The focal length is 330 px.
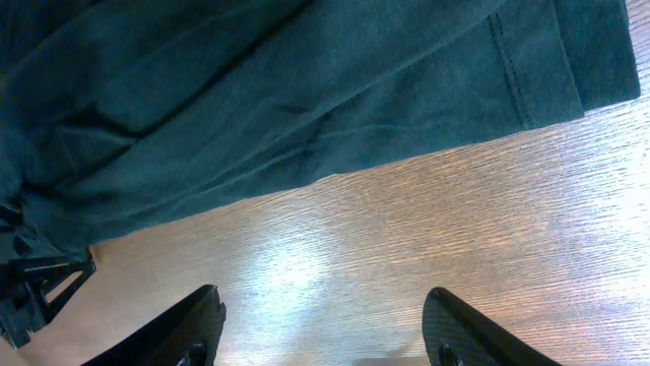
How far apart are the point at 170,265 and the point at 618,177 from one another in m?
0.39

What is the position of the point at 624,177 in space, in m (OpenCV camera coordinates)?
(0.153, -0.002, 0.165)

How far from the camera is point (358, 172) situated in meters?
0.22

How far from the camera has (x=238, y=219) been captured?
0.29 metres

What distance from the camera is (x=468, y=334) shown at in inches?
2.72

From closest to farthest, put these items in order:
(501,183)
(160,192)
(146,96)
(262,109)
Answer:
1. (501,183)
2. (262,109)
3. (146,96)
4. (160,192)

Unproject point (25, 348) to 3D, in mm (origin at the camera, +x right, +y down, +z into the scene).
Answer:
(-679, 381, 751)

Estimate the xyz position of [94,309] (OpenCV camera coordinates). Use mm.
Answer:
(-349, 196, 502)

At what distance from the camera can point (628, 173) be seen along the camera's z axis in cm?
16.4

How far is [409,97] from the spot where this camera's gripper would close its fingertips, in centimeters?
12.4

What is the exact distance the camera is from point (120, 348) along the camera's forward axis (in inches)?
2.31

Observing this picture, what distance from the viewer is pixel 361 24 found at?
0.17 m

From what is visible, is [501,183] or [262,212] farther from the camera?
[262,212]

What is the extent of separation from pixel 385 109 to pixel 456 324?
0.433 ft

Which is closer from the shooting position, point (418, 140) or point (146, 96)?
point (418, 140)

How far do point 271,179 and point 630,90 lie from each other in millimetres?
194

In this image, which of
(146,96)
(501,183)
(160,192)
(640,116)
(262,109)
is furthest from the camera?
(160,192)

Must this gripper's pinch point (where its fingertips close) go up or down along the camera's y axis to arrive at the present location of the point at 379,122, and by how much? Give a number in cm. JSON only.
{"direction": "up", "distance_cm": 6.9}

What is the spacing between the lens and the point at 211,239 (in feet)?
1.03

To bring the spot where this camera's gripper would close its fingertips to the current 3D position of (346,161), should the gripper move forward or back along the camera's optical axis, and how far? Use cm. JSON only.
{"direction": "forward", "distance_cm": 11.1}

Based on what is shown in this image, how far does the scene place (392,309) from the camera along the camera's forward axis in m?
0.27

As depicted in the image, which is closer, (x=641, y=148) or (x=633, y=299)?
(x=641, y=148)

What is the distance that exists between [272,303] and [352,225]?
0.451 ft

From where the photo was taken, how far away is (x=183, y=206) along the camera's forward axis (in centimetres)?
28.7

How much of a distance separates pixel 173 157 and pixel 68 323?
0.53 m

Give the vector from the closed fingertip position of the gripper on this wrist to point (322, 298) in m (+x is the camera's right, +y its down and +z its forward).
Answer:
(0.001, 0.068, 0.196)

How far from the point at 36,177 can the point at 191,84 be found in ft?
0.88
